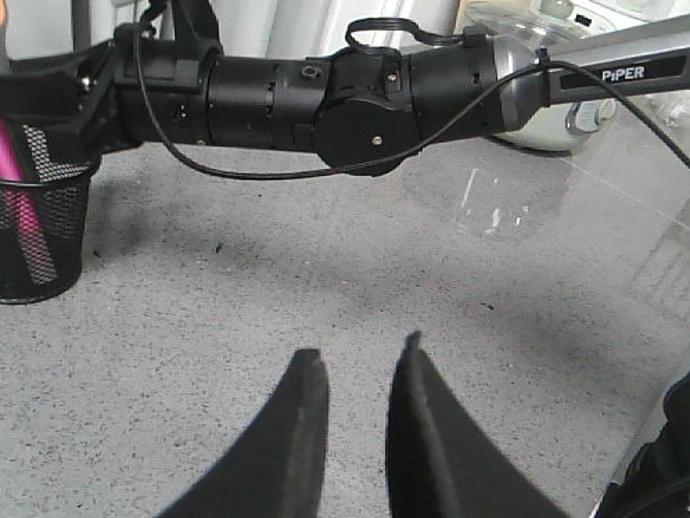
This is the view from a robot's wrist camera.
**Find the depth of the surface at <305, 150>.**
39.5 centimeters.

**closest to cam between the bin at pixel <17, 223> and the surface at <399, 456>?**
The surface at <399, 456>.

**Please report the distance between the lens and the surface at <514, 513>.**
7.1 centimeters.

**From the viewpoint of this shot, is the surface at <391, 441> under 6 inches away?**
Yes.

